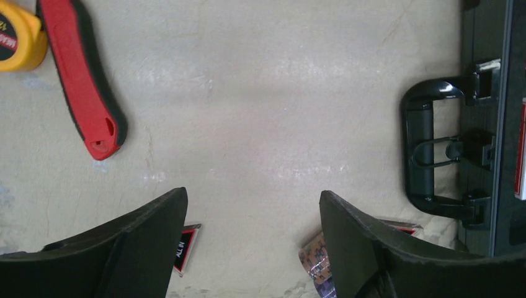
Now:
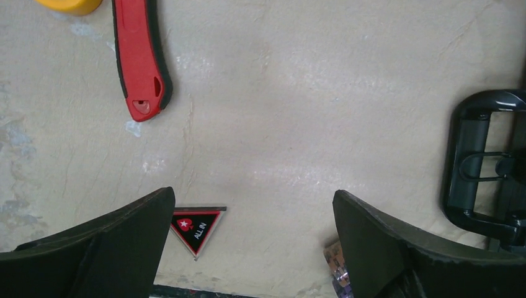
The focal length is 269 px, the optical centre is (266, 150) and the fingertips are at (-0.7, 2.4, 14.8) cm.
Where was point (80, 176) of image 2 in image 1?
[59, 215]
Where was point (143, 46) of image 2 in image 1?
[90, 92]
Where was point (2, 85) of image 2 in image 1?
out of view
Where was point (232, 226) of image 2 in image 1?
[210, 241]
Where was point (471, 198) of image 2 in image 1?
[429, 184]
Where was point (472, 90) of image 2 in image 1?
[414, 81]
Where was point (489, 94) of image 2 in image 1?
[427, 84]
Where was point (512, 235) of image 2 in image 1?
[471, 214]
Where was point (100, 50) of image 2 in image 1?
[54, 99]
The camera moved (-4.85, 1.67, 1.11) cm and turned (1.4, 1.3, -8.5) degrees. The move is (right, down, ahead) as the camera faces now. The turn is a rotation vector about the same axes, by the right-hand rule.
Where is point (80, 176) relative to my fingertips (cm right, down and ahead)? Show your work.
In image 1: (59, 215)
Lens distortion: small
With the camera's turn undone = (59, 215) rotated by (-1.4, -1.3, 8.5) degrees = (40, 191)
Shift in x = 40 - 80 = -40 px
Pixels from centre = 40 - 266 = -226 px
Depth = (focal length · move right - pixels from centre · move ahead) / shift = (269 · (-4.85) - (-226) · 1.11) / (-40) = (-1304.65 - (-250.86)) / (-40) = -1053.79 / (-40) = 26.3 cm
Right of the camera ≈ -18.5 cm
Down from the camera ≈ 2.5 cm
Offset = (right, down, depth) - fingertips = (-18.5, 2.5, 26.3) - (-0.7, 2.4, 14.8) = (-17.8, 0.1, 11.5) cm
Between the fingers? no
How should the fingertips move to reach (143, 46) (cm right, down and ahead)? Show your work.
In image 1: (90, 92)
Lens distortion: small
With the camera's turn undone = (90, 92) rotated by (-1.4, -1.3, 8.5) degrees = (92, 72)
Shift in x = 92 - 143 = -51 px
Pixels from centre = 92 - 266 = -174 px
Depth = (focal length · move right - pixels from centre · move ahead) / shift = (269 · (-4.85) - (-174) · 1.11) / (-51) = (-1304.65 - (-193.14)) / (-51) = -1111.51 / (-51) = 21.8 cm
Right of the camera ≈ -10.1 cm
Down from the camera ≈ -8.5 cm
Offset = (right, down, depth) - fingertips = (-10.1, -8.5, 21.8) - (-0.7, 2.4, 14.8) = (-9.4, -10.9, 7.0) cm
Between the fingers? no
